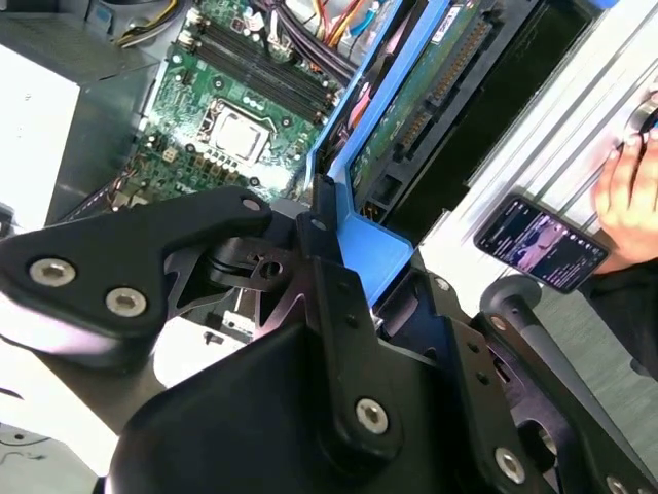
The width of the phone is 0.080 m.
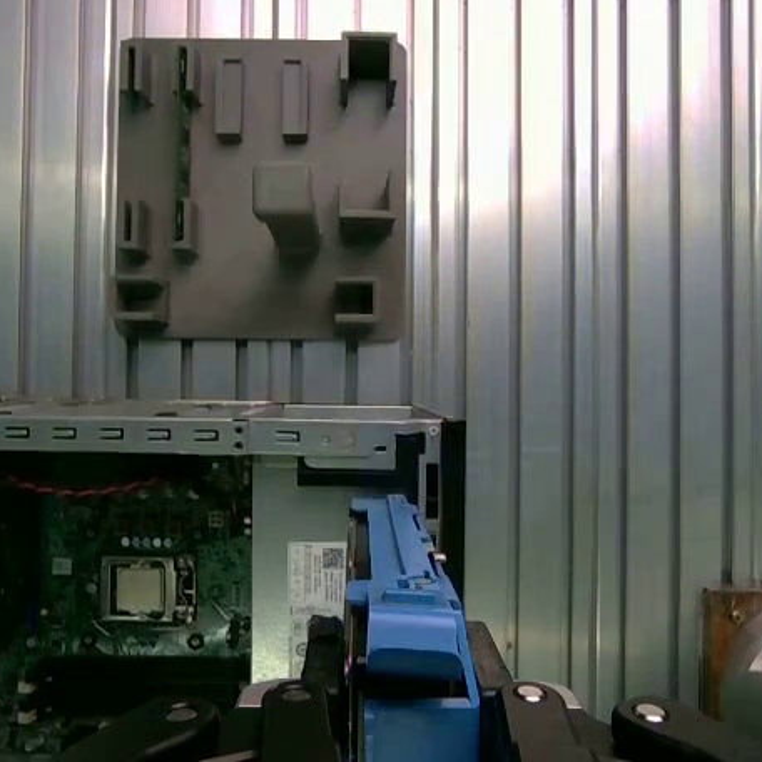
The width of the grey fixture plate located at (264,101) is 0.205 m.
